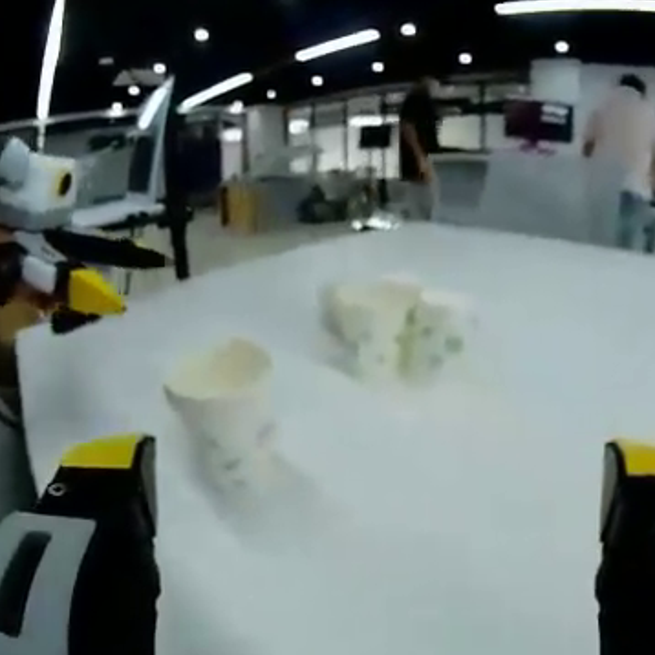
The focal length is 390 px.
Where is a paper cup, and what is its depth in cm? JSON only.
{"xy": [441, 326], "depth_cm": 34.0}
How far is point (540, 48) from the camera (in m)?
4.36
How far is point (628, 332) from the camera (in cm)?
44.5
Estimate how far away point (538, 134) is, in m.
2.74
